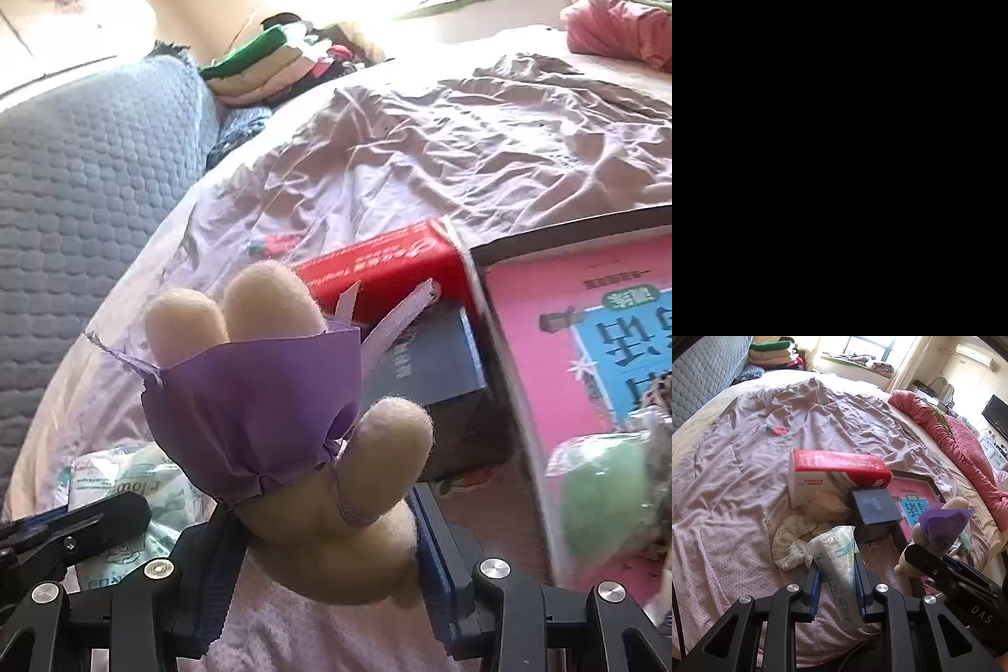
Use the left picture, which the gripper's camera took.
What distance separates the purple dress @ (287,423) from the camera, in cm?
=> 7.5 cm.
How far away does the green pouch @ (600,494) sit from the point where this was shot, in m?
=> 0.126 m.
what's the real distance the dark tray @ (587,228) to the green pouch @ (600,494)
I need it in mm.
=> 227 mm.
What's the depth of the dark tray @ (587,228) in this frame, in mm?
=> 268 mm.
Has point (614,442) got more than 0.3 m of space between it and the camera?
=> No.
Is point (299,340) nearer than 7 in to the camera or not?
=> Yes.
